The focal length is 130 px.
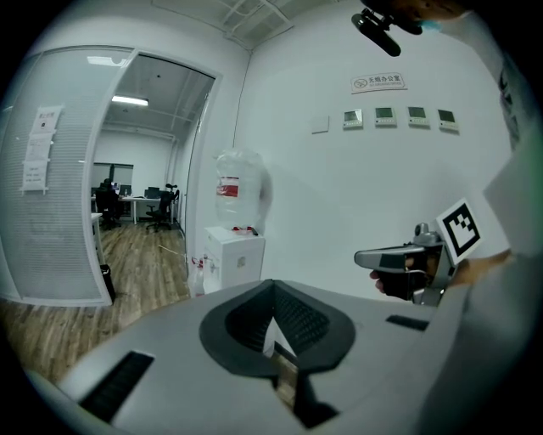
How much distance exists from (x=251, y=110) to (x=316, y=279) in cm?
129.2

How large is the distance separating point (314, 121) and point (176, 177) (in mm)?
4209

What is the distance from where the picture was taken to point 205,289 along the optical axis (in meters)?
0.72

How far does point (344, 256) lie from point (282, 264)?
33.3 centimetres

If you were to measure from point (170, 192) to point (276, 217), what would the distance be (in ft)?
11.07

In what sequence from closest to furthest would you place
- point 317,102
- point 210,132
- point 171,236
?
1. point 317,102
2. point 210,132
3. point 171,236

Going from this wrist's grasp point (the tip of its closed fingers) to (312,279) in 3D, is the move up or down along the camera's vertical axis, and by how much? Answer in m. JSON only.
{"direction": "down", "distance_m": 0.241}

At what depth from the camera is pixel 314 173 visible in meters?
0.56

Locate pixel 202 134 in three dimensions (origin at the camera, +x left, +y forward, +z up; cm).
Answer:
(63.7, 98.9, 78.0)

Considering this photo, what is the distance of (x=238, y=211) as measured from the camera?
648 millimetres

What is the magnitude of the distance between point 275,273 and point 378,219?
598 mm

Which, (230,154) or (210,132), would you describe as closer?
(230,154)

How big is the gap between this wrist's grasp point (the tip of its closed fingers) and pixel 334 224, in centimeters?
46.7

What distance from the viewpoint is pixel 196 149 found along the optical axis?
997mm

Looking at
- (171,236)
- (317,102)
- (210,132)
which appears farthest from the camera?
(171,236)

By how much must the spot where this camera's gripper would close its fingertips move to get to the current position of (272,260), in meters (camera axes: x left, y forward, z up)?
(-0.004, 0.632, -0.197)

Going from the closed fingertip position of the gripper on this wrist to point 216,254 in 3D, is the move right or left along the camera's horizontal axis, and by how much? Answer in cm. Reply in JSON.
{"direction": "left", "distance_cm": 28.4}

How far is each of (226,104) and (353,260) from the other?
1614 mm

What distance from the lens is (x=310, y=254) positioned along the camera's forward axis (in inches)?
22.60

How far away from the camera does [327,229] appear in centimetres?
52.1

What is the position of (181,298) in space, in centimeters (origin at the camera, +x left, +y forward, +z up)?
(90.9, 102.1, -81.6)

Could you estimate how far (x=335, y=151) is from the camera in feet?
1.58

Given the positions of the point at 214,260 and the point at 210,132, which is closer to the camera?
the point at 214,260

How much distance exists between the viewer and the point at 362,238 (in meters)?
0.42

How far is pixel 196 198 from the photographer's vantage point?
107.0cm

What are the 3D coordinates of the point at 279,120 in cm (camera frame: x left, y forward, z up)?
(-5.5, 68.6, 61.3)

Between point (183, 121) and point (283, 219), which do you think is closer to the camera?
point (283, 219)
